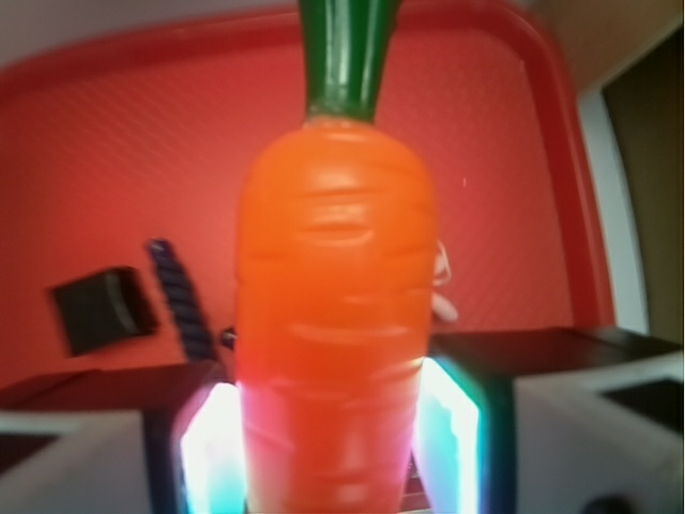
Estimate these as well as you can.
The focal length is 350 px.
- Estimate depth: pixel (x=583, y=53). Tell me briefly.
- I'd say 19.3 centimeters.
- So how far is pixel (x=506, y=301) from pixel (x=60, y=251)? Tell me briefly.
- Around 27.7 centimeters.
- Straight-line distance, pixel (x=163, y=233) to pixel (x=416, y=130)? Tell me briefly.
- It's about 16.9 centimeters.
- how far away is pixel (x=163, y=233) from the camera in this shot
Tell me briefly.
- Estimated at 21.2 centimeters.
- Please determine how far apart pixel (x=434, y=72) and pixel (x=583, y=53) are. Tell me briefly.
- My estimate is 9.0 centimeters.
- Tell me the distance between the camera and pixel (x=416, y=130). Tell me briefly.
- Its depth is about 21.9 centimeters.
